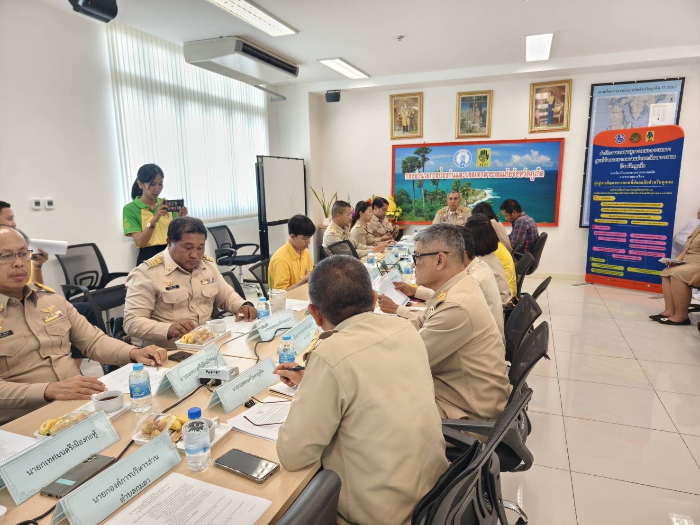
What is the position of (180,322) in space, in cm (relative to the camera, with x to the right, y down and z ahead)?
(-93, 33, 233)

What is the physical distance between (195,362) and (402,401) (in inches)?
38.8

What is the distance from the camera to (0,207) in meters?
3.11

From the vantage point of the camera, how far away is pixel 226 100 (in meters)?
6.45

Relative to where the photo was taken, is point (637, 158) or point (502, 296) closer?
point (502, 296)

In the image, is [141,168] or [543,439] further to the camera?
[141,168]

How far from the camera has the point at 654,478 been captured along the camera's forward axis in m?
2.28

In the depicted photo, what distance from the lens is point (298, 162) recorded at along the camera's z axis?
762 cm

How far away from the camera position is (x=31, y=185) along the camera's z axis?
3871 mm

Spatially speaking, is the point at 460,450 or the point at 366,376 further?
the point at 460,450

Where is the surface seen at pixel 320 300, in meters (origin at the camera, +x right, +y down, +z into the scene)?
(-0.10, 0.12, 1.37)

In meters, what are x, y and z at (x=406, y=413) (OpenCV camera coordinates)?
(0.16, 0.42, 1.18)

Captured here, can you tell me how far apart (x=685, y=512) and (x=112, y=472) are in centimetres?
252

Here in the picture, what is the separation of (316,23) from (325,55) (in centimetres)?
117

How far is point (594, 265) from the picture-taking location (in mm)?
6582

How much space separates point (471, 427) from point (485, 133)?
643cm

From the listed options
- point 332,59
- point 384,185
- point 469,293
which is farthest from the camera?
point 384,185

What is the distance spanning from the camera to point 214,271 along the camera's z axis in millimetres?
2822

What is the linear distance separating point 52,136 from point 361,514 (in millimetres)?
4479

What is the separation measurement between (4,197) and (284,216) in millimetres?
4076

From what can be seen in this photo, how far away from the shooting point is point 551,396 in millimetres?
3193

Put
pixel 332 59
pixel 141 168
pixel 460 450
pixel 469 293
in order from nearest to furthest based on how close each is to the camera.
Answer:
pixel 460 450
pixel 469 293
pixel 141 168
pixel 332 59

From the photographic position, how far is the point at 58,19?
159 inches
